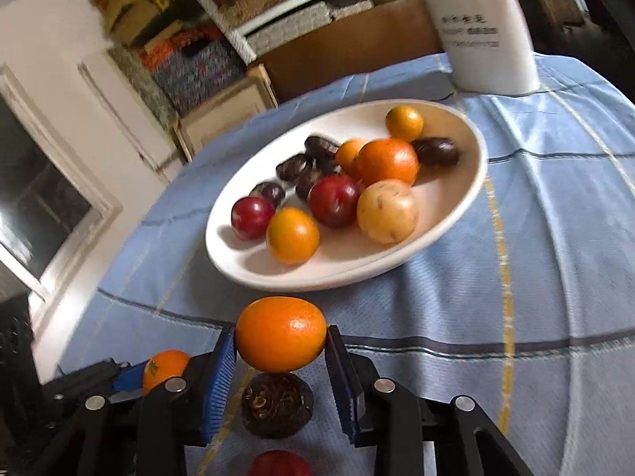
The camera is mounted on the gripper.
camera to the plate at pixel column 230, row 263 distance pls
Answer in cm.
~21.4 centimetres
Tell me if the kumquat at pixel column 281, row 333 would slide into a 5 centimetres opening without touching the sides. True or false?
true
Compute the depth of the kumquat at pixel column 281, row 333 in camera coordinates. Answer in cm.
~10.5 centimetres
